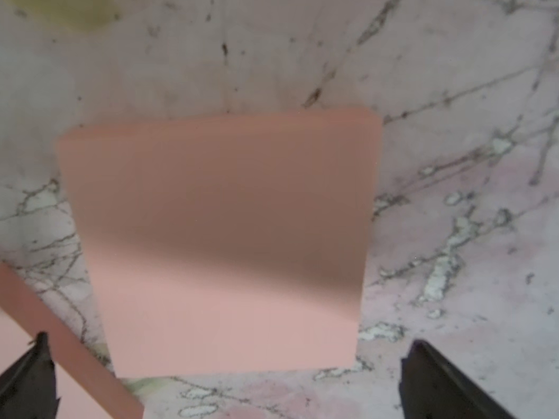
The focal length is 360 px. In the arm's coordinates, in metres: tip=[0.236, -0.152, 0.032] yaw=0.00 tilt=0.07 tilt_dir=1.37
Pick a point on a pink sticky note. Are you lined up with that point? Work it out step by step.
Pink sticky note: at (221, 209)
Going straight down, the gripper lands at: (230, 324)
Offset right in the image ≈ -0.002 m
Offset up in the image ≈ 0.037 m
Image right, in the arm's axes = (cos(yaw), sin(yaw)) = (cos(0.00), sin(0.00)) = (1.000, 0.000)
Image up, in the arm's axes = (-sin(yaw), cos(yaw)) = (0.000, 1.000)
Move = offset right × image right + offset up × image up = -0.002 × (1.000, 0.000) + 0.037 × (0.000, 1.000) = (-0.002, 0.037) m
Target = tip + move = (0.236, -0.152) + (-0.002, 0.037) = (0.234, -0.115) m
Distance to move = √((-0.002)² + 0.037²) = 0.037 m
Lined up (within 0.02 m)? 0.037 ≥ 0.02, so no
